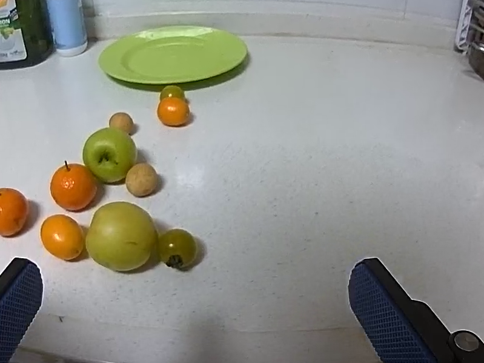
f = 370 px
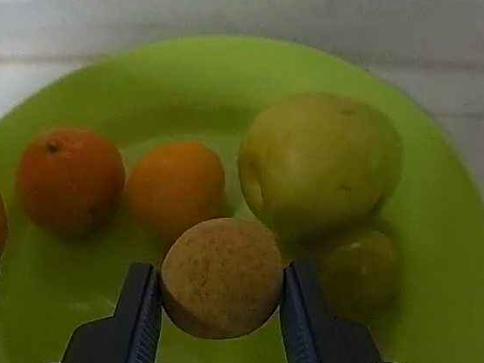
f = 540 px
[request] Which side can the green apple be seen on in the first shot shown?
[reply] left
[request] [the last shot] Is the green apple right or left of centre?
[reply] right
